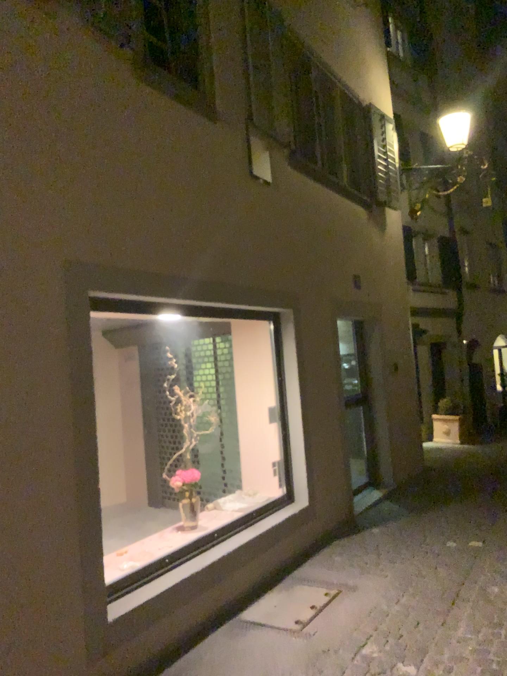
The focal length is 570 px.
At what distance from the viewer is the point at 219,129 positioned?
432 cm

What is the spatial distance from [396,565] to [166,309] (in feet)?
8.53

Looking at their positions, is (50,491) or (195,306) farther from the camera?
(195,306)

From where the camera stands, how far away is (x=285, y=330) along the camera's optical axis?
194 inches

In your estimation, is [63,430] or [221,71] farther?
[221,71]

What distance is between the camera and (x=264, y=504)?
4.57 m

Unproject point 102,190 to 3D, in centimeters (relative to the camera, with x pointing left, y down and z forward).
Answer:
(83, -78, 314)

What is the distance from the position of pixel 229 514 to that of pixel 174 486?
473 mm

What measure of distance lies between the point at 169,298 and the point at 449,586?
8.98ft

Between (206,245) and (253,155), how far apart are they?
1168 millimetres

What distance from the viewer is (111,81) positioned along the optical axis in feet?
10.8

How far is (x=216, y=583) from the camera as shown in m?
3.72

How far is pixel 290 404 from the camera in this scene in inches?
196

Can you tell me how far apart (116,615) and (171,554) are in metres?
0.65

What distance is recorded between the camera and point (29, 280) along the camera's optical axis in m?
2.65

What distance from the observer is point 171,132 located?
12.3ft

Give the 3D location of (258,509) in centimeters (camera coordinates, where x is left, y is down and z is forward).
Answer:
(-5, 141, 448)

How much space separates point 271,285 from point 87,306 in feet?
6.39

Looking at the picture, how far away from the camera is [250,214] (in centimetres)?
462

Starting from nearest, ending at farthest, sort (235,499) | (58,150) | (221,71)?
(58,150), (221,71), (235,499)

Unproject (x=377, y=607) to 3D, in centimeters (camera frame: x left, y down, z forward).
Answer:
(-80, 176, 362)

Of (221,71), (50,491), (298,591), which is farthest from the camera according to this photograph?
(221,71)

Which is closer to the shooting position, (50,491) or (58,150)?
(50,491)
